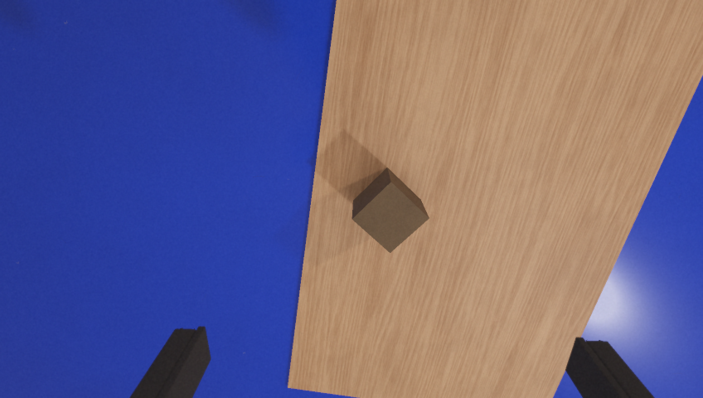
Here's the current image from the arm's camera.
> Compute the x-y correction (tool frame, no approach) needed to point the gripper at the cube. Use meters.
right by 0.007 metres; up by 0.002 metres
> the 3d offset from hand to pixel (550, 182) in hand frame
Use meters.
right by 0.106 metres; up by 0.008 metres; forward by 0.124 metres
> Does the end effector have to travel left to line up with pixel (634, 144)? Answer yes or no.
no
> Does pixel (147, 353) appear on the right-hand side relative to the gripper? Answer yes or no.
no
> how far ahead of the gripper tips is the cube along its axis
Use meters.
approximately 0.094 metres
